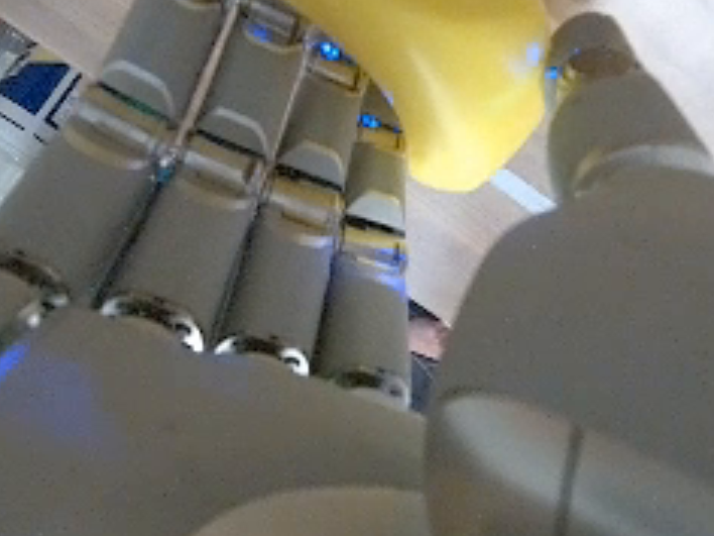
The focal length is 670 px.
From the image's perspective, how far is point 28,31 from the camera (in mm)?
437

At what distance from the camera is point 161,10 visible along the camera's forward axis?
112mm

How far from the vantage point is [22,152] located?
27.89 inches

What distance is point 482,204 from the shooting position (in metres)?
0.280

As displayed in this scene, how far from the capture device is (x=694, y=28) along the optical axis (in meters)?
0.137

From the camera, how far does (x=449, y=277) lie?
397 mm

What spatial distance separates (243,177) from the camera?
111 mm

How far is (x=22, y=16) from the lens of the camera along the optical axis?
41.2 centimetres
